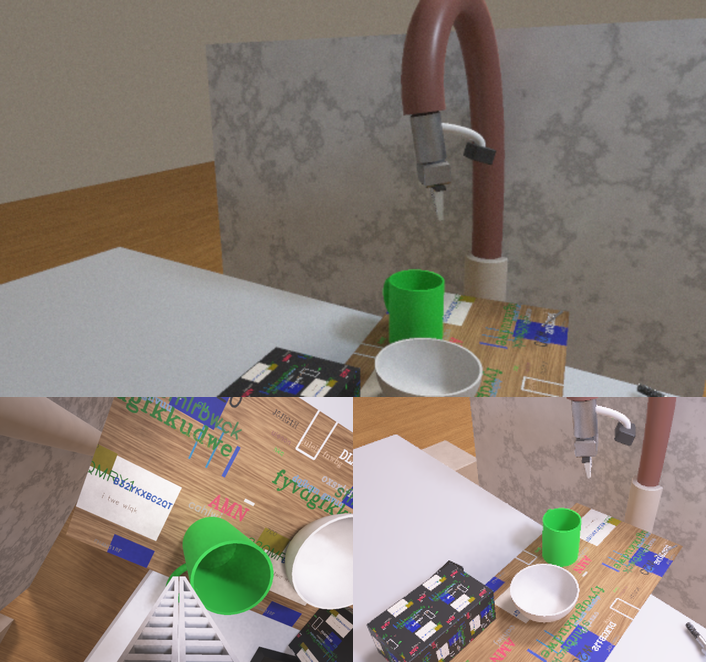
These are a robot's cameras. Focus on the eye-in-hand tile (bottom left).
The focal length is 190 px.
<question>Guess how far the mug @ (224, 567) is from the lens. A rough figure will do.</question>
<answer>About 28 centimeters.</answer>
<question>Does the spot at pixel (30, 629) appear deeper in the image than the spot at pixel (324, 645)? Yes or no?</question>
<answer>Yes.</answer>
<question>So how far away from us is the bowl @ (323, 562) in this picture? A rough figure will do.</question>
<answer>About 30 centimeters.</answer>
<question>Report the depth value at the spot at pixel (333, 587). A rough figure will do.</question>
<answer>About 28 centimeters.</answer>
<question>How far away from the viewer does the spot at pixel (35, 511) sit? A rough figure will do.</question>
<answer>About 59 centimeters.</answer>
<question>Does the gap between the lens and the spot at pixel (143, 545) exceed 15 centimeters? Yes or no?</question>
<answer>Yes.</answer>
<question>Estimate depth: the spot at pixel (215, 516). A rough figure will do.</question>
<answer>About 27 centimeters.</answer>
